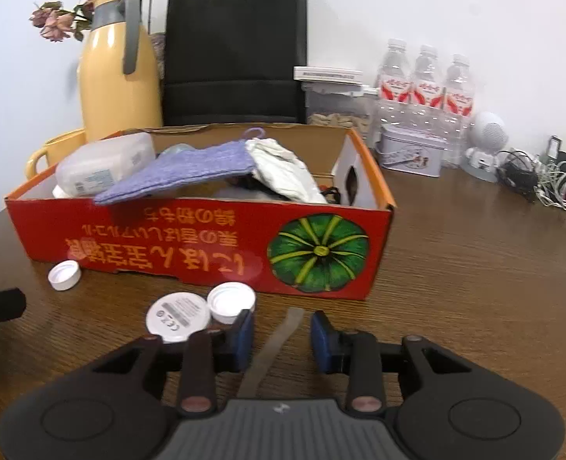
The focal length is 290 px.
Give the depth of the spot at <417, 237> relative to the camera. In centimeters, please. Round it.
It's 26 cm away.

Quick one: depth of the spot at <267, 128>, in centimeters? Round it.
The spot at <267, 128> sits about 35 cm away.

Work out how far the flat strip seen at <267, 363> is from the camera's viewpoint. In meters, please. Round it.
Depth: 0.15 m.

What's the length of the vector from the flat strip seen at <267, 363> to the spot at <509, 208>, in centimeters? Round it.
approx 43 cm

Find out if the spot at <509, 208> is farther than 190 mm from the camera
Yep

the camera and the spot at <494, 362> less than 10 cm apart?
Nope

